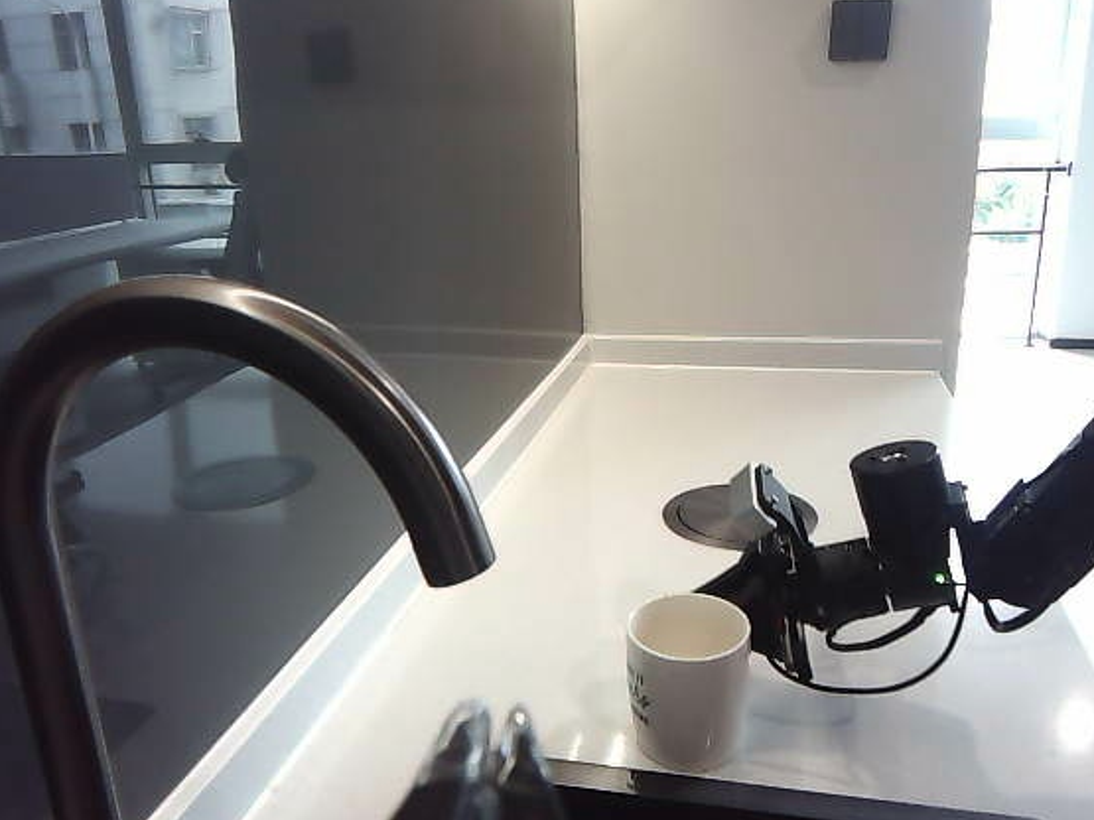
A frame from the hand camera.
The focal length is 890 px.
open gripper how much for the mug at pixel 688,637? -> 8.2 cm.
